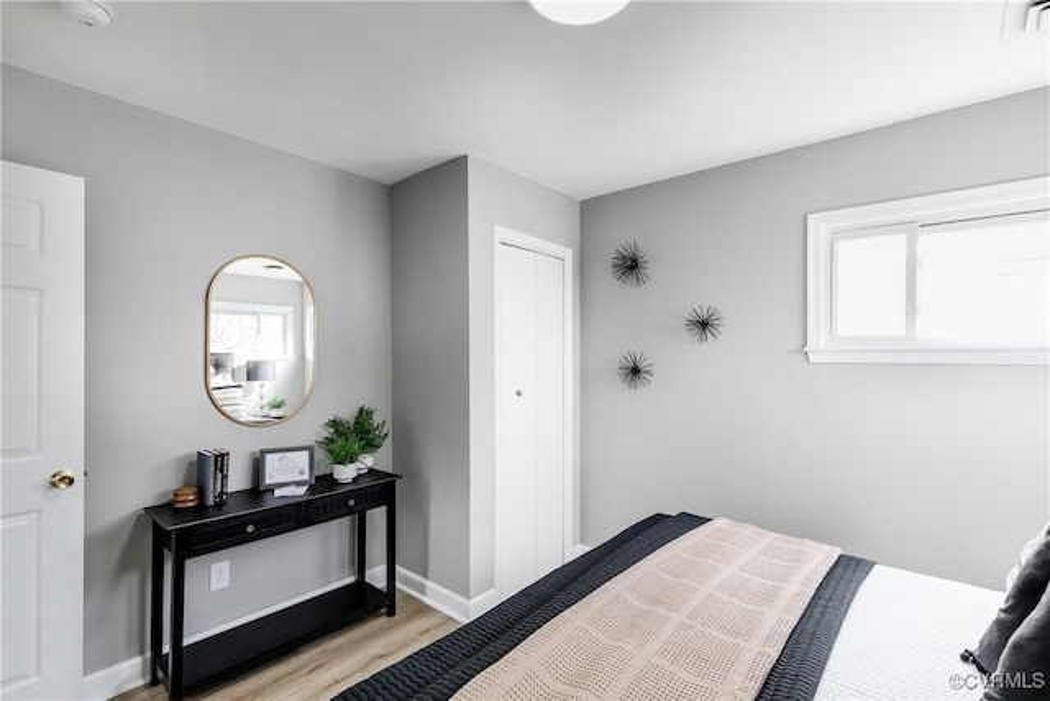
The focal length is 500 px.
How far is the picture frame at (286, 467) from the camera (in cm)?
250.6
